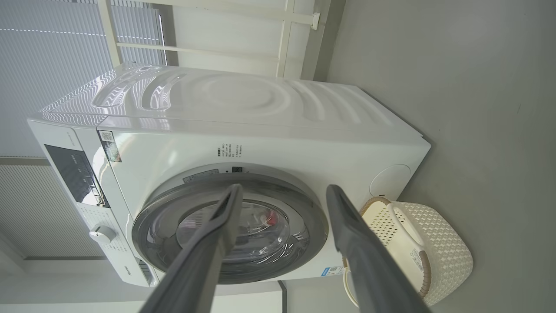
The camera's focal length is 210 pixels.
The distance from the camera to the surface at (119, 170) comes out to 41.8cm.
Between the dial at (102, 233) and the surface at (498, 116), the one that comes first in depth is the surface at (498, 116).
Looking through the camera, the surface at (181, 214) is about 48.7cm away.
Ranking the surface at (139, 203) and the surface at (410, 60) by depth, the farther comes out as the surface at (410, 60).
